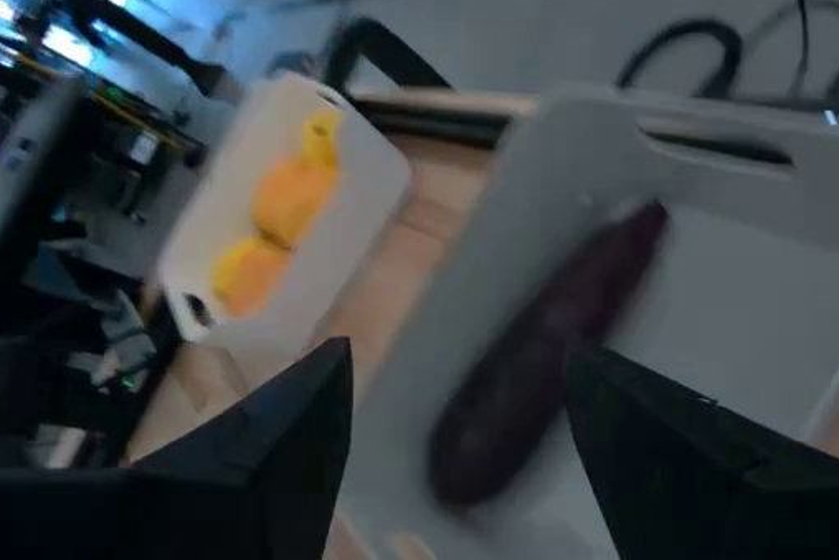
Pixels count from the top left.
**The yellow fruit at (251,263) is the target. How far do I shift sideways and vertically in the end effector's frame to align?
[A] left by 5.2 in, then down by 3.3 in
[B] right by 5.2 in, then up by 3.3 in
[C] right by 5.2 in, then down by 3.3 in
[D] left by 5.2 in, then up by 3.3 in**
[A]

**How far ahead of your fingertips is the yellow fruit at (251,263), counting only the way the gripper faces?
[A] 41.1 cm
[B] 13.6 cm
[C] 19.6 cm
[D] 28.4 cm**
[D]

